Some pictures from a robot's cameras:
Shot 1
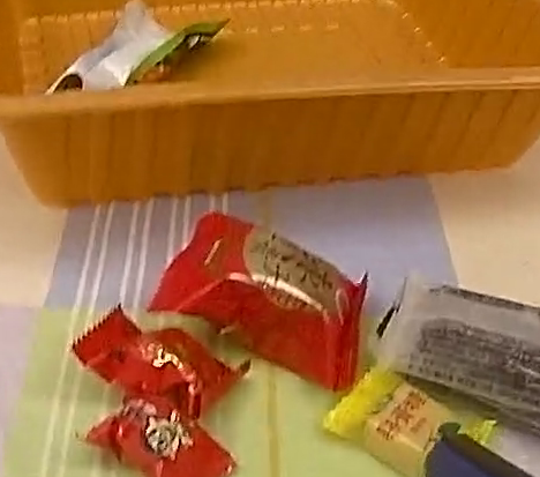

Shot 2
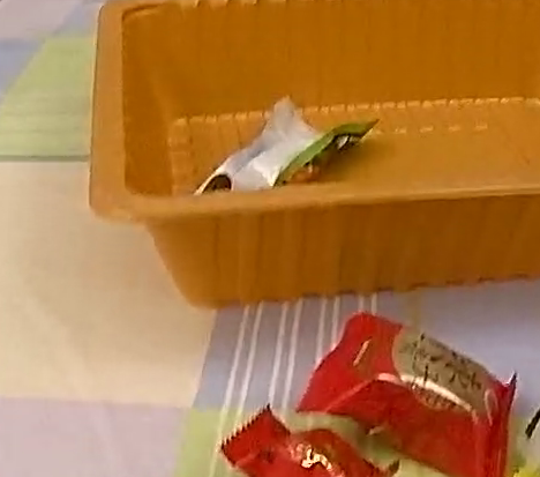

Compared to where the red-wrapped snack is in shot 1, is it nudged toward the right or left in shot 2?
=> Right
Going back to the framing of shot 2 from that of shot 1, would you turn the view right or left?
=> Left
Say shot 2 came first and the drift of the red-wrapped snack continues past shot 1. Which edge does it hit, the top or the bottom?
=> The top
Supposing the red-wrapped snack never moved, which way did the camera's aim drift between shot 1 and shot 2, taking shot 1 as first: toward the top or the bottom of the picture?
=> The top
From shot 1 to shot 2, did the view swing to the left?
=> Yes
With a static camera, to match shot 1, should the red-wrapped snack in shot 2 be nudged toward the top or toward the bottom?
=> Toward the top
